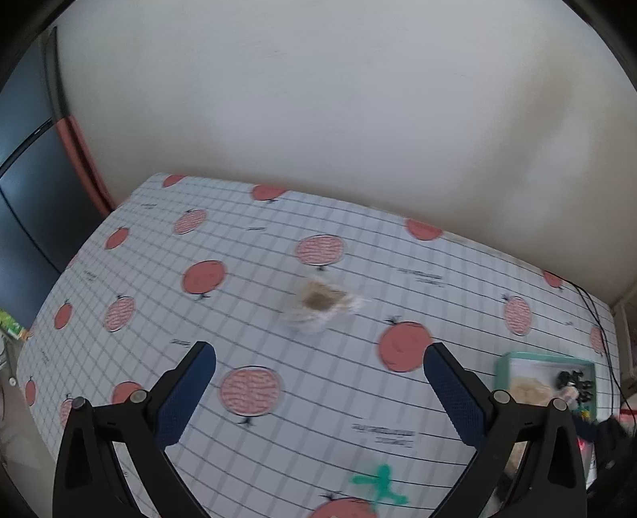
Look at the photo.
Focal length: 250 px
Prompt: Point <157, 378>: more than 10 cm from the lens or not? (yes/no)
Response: Yes.

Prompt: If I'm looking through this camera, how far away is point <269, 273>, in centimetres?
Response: ~33.1 cm.

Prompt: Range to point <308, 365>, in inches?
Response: ~9.9 in.

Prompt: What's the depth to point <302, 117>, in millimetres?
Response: ~397 mm.

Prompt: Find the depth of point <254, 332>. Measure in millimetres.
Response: ~277 mm.

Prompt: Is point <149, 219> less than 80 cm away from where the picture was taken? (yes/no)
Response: Yes.

